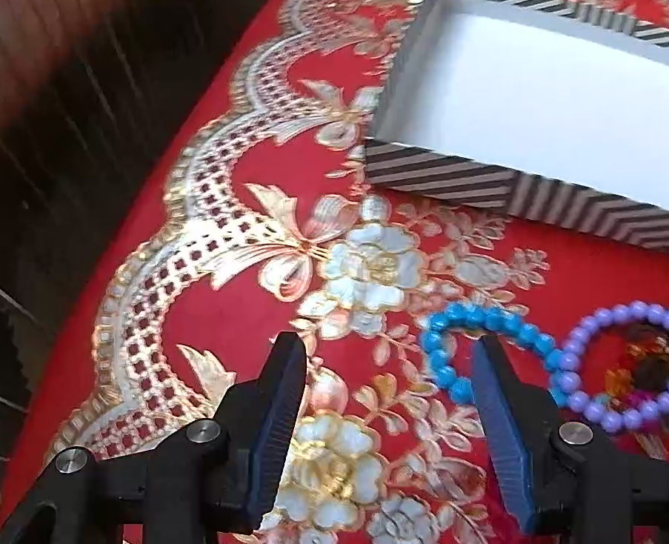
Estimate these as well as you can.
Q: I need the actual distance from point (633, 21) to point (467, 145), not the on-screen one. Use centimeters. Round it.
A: 22 centimeters
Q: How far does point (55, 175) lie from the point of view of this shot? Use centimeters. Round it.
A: 33 centimeters
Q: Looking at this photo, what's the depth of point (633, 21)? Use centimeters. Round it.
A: 29 centimeters
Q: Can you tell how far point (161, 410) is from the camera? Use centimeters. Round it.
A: 20 centimeters
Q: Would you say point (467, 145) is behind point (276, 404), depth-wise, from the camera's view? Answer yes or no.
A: yes
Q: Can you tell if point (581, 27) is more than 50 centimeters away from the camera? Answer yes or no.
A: no
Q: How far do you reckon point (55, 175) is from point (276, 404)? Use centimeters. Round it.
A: 34 centimeters
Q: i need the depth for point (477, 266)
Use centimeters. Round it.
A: 22 centimeters
